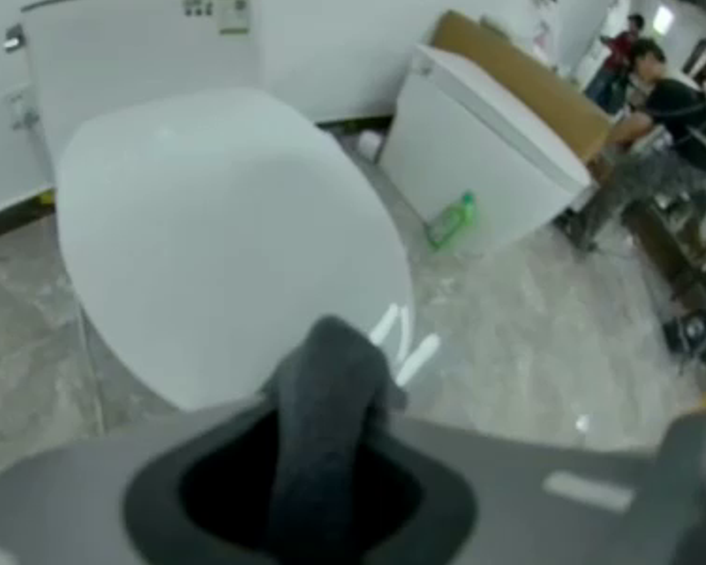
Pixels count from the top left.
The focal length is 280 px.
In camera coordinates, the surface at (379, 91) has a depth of 44.1 inches.
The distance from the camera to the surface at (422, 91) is 33.1 inches.
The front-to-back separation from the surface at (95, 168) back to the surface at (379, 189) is 34.6 inches.
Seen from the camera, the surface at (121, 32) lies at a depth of 8.4 inches.
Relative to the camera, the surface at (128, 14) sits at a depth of 8.0 inches.
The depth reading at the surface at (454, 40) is 38.5 inches.
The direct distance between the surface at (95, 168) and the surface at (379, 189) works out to 38.8 inches.
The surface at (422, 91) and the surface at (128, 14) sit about 34.4 inches from each other.
